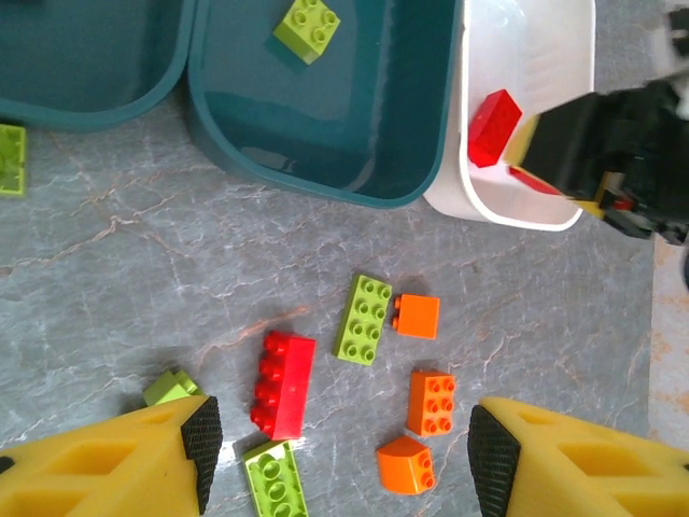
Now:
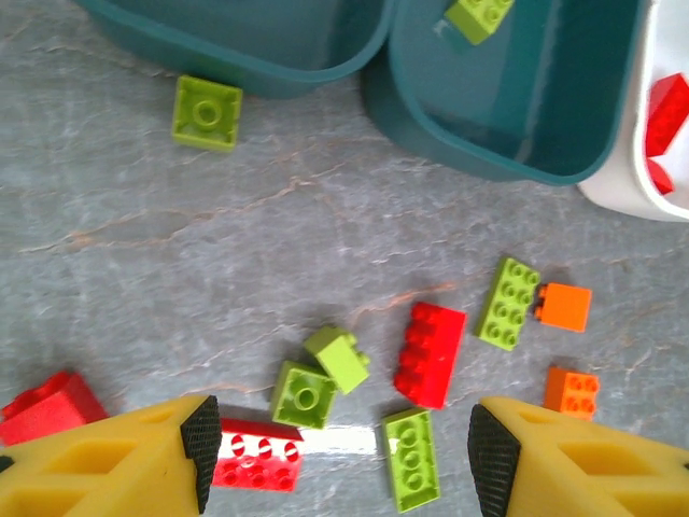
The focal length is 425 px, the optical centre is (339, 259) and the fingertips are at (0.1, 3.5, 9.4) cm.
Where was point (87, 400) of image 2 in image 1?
out of view
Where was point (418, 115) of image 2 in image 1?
[233, 154]
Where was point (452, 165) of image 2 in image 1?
[291, 191]
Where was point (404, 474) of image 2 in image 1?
[271, 506]
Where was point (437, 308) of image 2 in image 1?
[288, 336]
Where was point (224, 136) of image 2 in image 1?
[8, 182]
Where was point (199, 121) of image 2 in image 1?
out of view
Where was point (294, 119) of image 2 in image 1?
[107, 152]
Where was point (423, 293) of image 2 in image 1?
[275, 321]
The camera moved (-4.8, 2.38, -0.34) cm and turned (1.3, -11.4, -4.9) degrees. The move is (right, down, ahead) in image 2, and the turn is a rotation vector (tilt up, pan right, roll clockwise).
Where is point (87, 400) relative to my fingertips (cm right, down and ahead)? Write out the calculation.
In image 1: out of view, so can't triangulate
Estimated depth ≈ 21.8 cm
Right of the camera ≈ -13.1 cm
Down from the camera ≈ 7.3 cm
From the fingertips = (right, down, depth) − fingertips = (-13.1, 7.3, 21.8) − (0.1, 3.5, 9.4) = (-13.2, 3.8, 12.4) cm
Would the fingertips close on that exact spot? no
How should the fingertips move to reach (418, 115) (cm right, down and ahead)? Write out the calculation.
In image 1: (233, 154)
Lens distortion: small
With the camera's turn undone = (233, 154) rotated by (-1.3, 11.4, 4.9) degrees = (328, 162)
Disparity in x = 328 − 418 = -90 px
Pixels from centre = 328 − 339 = -11 px
Depth = (focal length × move right − pixels from centre × move ahead) ÷ disparity = (425 × (-4.8) − (-11) × (-0.34)) ÷ (-90) = (-2040 − 3.74) ÷ (-90) = -2043.74 ÷ (-90) = 22.7 cm
Right of the camera = (x − centre x) × depth ÷ focal length = (418 − 339) × 22.7 ÷ 425 = 4.2 cm
Down from the camera = (y − centre y) × depth ÷ focal length = (115 − 259) × 22.7 ÷ 425 = -7.7 cm
From the fingertips = (right, down, depth) − fingertips = (4.2, -7.7, 22.7) − (0.1, 3.5, 9.4) = (4.1, -11.2, 13.3) cm
Would the fingertips close on that exact spot? no
